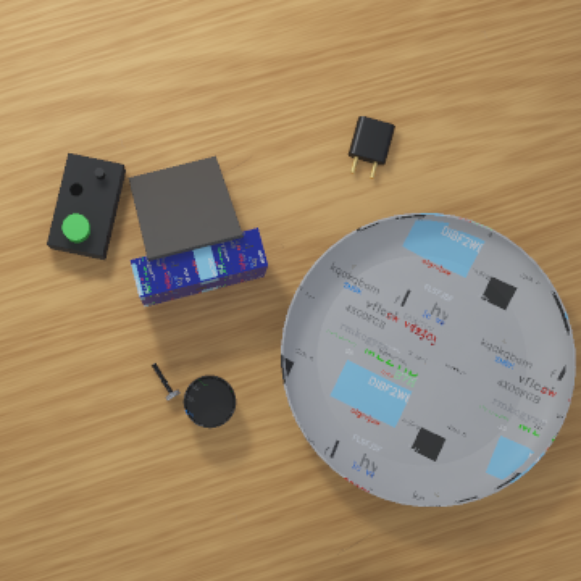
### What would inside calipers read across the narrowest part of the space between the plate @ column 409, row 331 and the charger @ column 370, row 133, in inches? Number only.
1.9

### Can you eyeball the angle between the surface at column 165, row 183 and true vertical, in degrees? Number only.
52

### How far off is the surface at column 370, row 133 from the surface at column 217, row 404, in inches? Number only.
11.6

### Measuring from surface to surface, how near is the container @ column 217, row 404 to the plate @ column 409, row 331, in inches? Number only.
1.8

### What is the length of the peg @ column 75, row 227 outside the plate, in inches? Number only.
0.5

